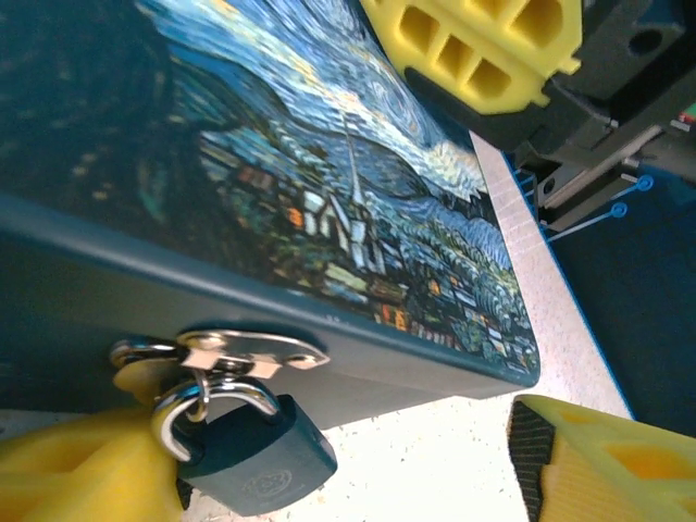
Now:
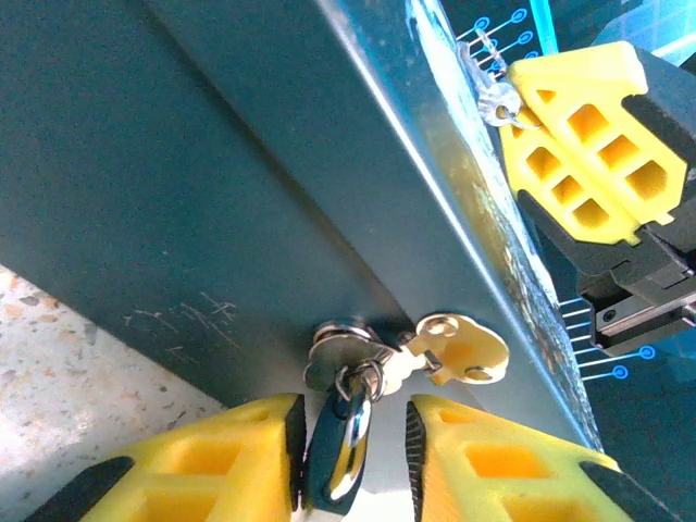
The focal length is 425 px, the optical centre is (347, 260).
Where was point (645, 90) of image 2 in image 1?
out of view
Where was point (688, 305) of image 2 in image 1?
[628, 158]
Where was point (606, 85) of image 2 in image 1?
out of view
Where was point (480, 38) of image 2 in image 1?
out of view
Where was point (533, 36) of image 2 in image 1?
out of view
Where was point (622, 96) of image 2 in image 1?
out of view
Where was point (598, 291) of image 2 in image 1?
[532, 158]
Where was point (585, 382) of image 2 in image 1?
[584, 228]
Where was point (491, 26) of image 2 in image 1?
out of view
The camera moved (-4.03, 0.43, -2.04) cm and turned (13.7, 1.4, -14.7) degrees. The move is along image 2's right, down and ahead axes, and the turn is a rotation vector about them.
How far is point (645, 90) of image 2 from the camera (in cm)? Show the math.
Match in image 1: out of view, so can't triangulate
Estimated depth ~ 11.4 cm
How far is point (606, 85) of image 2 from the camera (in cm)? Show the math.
Match in image 1: out of view, so can't triangulate
Estimated depth ~ 11.8 cm
